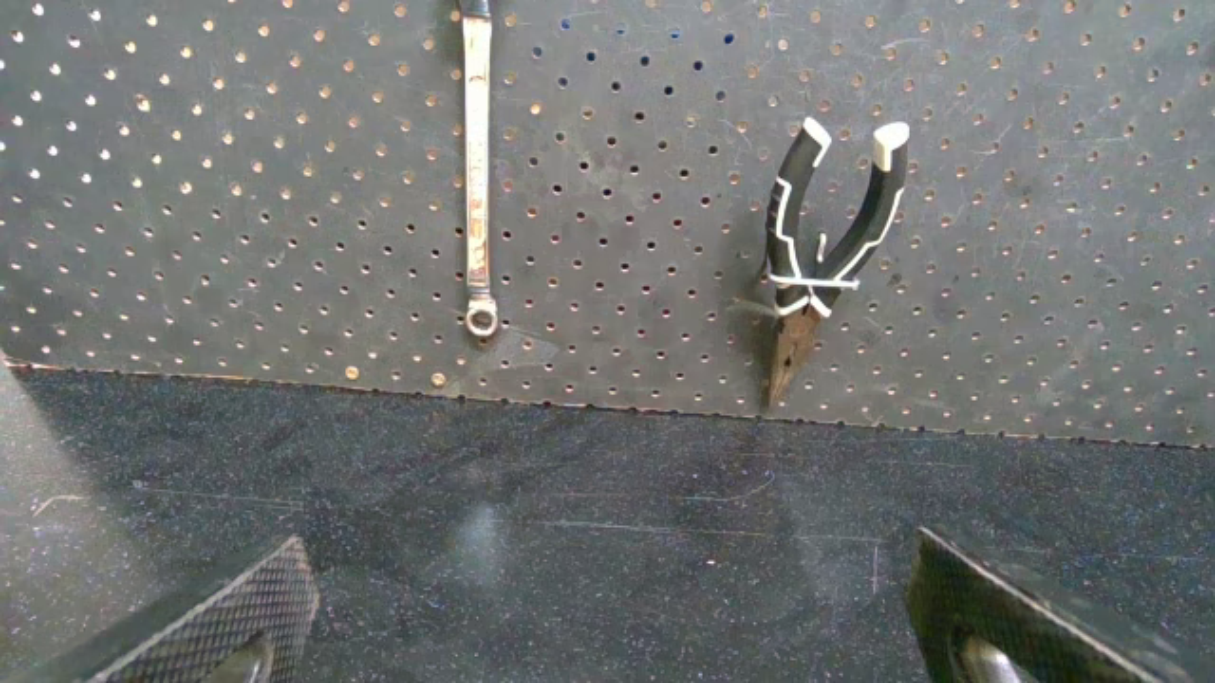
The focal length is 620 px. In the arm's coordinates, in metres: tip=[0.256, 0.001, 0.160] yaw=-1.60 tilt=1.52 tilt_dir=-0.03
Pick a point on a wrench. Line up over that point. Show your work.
Wrench: pixel (475, 171)
Spot straight below the gripper: below the picture
Gap right in the picture ≈ -0.076 m
Gap up in the picture ≈ 0.244 m
Picture right, in the arm's axes = (cos(yaw), sin(yaw)) = (cos(-1.60), sin(-1.60)) = (-0.029, -1.000)
Picture up, in the arm's axes = (-sin(yaw), cos(yaw)) = (1.000, -0.029)
Move = gap right · picture right + gap up · picture up = -0.076 · (-0.029, -1.000) + 0.244 · (1.000, -0.029) = (0.246, 0.069) m
Goal = tip + move = (0.256, 0.001) + (0.246, 0.069) = (0.502, 0.070) m
Distance to move = √(0.246² + 0.069²) = 0.255 m
Lined up before the move (within 0.02 m)? 0.255 ≥ 0.02, so no
